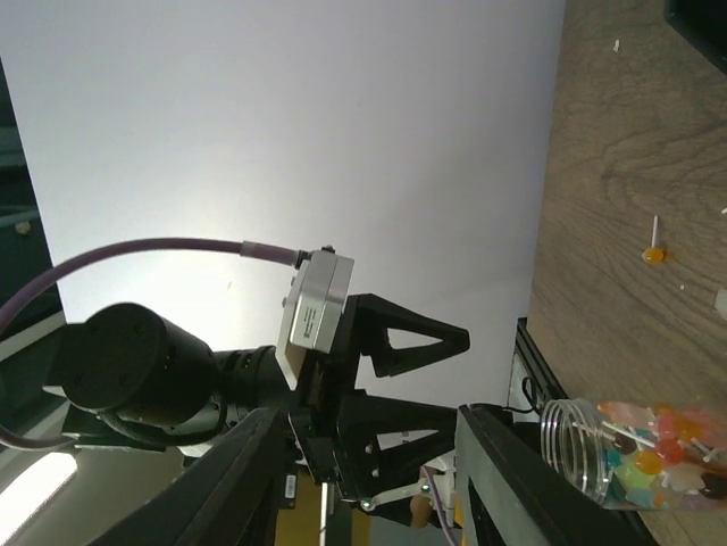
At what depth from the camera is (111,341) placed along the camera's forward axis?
9.01 inches

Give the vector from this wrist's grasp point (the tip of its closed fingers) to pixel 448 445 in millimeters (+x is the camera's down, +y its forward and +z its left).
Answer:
(62, 153, -47)

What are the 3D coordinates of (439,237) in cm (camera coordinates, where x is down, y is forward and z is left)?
(-6.4, 79.6, -13.9)

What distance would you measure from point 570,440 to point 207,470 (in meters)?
0.265

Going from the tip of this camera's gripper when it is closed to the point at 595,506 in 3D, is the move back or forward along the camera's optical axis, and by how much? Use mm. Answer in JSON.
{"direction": "back", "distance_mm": 39}

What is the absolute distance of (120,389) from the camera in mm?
215

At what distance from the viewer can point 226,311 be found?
877 mm

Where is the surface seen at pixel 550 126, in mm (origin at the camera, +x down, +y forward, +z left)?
(-239, 720, -309)

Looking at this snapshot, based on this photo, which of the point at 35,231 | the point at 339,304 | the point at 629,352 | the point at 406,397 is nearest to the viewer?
the point at 339,304

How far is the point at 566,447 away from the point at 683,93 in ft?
0.965

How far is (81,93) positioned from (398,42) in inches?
21.99

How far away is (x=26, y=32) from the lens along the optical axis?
2.462 ft

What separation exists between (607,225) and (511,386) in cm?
46.2

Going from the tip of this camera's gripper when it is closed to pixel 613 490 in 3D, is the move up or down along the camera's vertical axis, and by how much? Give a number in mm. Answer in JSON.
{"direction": "down", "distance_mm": 92}

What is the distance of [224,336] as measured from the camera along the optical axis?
896mm

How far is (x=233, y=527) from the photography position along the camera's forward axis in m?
0.068

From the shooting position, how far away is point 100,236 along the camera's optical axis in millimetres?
853

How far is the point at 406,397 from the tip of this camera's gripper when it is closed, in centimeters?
85.1

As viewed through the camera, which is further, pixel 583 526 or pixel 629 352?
pixel 629 352

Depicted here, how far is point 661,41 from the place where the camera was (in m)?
0.382

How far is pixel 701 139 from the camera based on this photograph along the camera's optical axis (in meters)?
0.328

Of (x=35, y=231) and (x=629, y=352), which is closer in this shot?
(x=629, y=352)

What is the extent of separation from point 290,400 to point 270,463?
0.526 feet

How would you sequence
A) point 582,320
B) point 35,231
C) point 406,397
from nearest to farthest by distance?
1. point 582,320
2. point 406,397
3. point 35,231

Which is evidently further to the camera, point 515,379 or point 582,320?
point 515,379

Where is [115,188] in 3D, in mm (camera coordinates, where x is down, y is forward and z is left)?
(-158, 819, 458)

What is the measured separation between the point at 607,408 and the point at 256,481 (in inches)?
10.49
